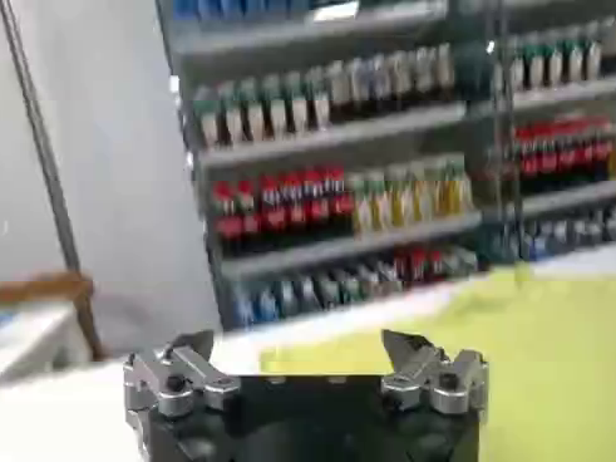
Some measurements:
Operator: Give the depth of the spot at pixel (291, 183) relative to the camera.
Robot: 4.3 feet
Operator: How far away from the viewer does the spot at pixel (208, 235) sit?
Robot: 3.9 feet
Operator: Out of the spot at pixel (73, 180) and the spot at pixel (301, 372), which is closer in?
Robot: the spot at pixel (301, 372)
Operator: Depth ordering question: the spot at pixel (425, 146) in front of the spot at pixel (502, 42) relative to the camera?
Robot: no
